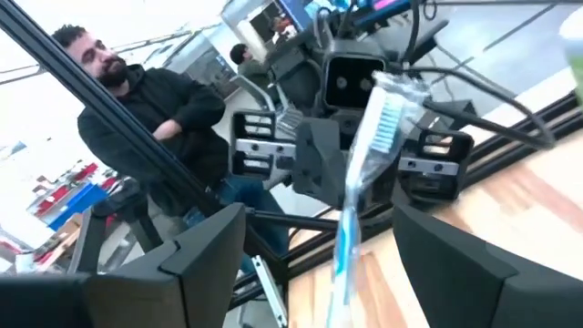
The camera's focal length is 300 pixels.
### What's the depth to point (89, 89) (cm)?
48.9cm

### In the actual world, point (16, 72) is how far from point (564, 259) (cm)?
401.8cm

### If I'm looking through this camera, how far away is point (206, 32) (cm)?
411.5cm

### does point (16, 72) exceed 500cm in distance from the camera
no

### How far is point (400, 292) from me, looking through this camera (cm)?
49.6cm

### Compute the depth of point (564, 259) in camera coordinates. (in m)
0.386m

